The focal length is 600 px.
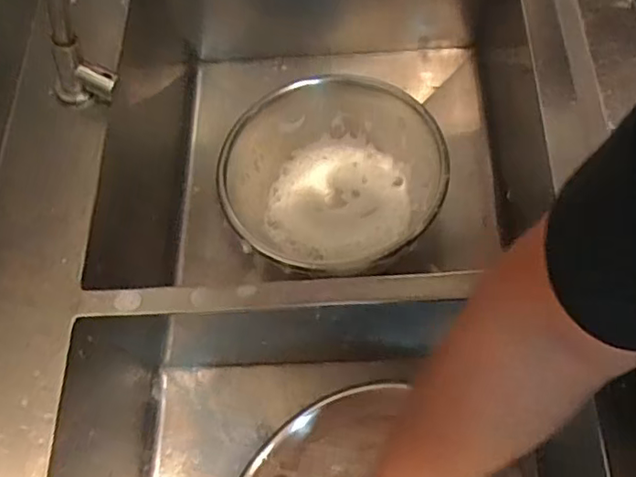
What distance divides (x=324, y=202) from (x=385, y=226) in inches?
3.64

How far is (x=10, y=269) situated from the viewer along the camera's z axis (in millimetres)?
569

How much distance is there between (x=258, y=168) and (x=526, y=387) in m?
0.53

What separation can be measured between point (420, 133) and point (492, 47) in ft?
0.67

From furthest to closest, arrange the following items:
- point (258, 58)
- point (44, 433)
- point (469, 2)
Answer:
point (258, 58), point (469, 2), point (44, 433)

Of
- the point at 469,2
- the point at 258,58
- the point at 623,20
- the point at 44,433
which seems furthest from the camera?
the point at 258,58

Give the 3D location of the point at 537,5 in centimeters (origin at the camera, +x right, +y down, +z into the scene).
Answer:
(21.2, -22.5, 57.1)

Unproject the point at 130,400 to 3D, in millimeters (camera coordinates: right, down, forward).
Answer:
(-211, 182, 692)

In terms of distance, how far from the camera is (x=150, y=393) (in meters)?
0.71

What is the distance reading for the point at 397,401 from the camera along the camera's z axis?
1.860ft

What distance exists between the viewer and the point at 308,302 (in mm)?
530

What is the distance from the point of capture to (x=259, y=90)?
871 millimetres

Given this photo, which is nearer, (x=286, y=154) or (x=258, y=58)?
(x=286, y=154)

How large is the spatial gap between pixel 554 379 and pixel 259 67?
0.69 m

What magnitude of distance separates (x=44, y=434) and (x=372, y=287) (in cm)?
29.6

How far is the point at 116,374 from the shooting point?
2.268 ft

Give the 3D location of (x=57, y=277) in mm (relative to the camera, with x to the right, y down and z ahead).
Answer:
(-236, 35, 562)

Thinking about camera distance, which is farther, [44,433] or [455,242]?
[455,242]

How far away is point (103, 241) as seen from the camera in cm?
70.5

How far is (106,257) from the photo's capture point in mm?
700

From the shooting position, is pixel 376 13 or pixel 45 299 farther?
pixel 376 13

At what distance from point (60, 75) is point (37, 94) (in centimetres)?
3.0

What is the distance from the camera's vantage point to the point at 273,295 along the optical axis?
0.54 metres
